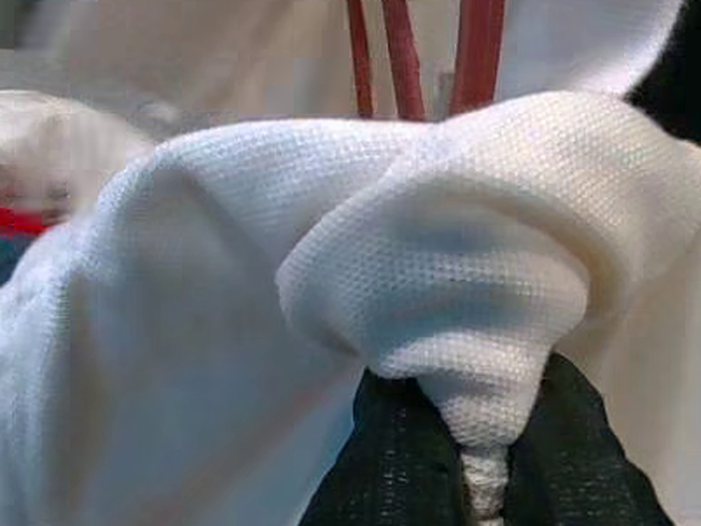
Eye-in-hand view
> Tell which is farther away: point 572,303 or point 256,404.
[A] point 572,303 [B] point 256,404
[B]
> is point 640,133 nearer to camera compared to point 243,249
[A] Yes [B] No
[A]
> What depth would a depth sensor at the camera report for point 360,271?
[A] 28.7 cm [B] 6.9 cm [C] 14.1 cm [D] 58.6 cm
[B]
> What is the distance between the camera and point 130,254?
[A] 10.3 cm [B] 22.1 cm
[A]
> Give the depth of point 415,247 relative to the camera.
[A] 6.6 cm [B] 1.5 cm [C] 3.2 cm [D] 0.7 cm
[A]
